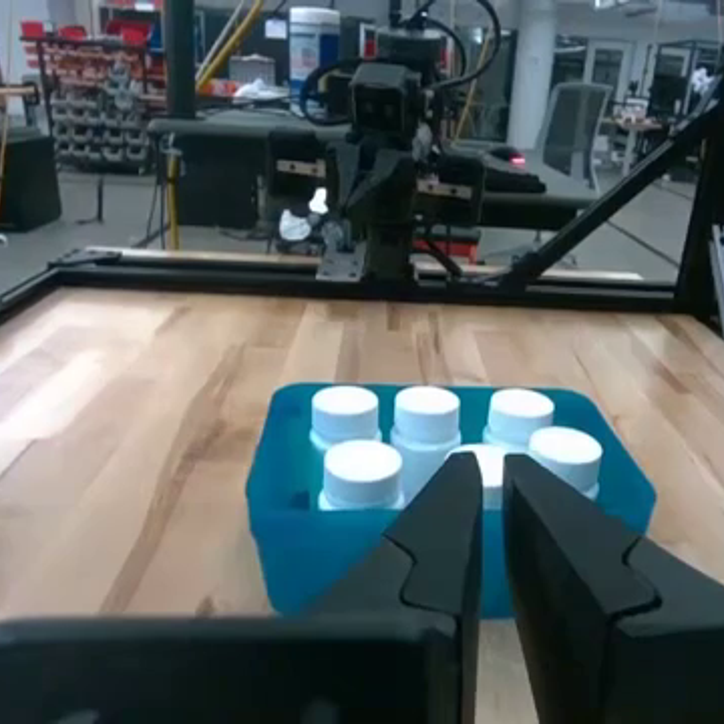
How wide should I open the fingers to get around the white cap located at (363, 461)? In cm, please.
Something like 3.2cm.

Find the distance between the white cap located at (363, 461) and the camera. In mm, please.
300mm from the camera.

